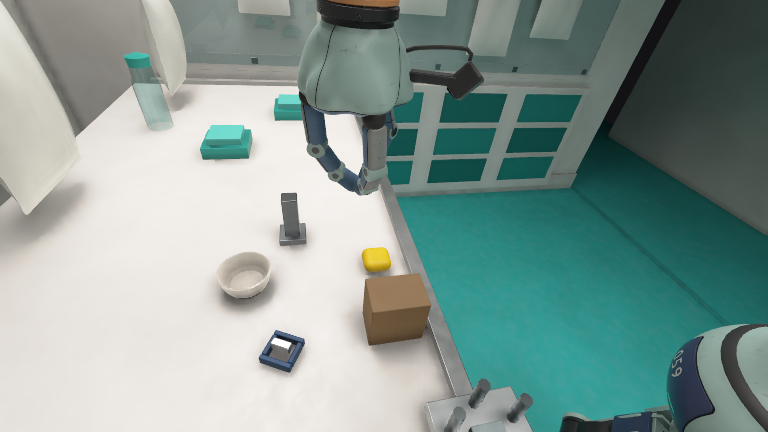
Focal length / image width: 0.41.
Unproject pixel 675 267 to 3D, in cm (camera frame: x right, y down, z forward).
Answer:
(177.6, 31.4, 202.7)

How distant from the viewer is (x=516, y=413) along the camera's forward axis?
0.426 m

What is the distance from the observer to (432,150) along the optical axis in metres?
2.146

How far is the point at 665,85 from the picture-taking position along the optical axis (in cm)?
296.8

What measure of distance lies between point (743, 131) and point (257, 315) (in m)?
3.535

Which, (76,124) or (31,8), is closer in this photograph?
(31,8)

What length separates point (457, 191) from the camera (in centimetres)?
242.9

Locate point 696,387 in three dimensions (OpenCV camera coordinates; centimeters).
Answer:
(46.1, 25.3, 49.0)

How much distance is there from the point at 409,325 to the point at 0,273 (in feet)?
2.324

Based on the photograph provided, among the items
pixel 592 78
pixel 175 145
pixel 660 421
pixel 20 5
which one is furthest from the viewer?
pixel 592 78

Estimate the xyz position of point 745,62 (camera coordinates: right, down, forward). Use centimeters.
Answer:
(263.5, -111.9, 242.5)

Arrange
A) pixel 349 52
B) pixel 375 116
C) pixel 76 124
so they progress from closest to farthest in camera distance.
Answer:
pixel 349 52, pixel 375 116, pixel 76 124

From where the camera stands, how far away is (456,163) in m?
2.243

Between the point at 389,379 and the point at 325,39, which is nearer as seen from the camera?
the point at 325,39

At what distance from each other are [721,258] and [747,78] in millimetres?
1390

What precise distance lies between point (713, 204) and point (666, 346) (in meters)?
1.811

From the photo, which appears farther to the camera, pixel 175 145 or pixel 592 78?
pixel 592 78

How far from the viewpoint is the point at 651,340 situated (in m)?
1.603

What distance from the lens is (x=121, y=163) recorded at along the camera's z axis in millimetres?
866

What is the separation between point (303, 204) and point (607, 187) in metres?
2.787

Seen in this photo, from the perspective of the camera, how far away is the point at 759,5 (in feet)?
7.650

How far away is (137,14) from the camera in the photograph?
143.6cm

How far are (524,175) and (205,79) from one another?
2.103 m
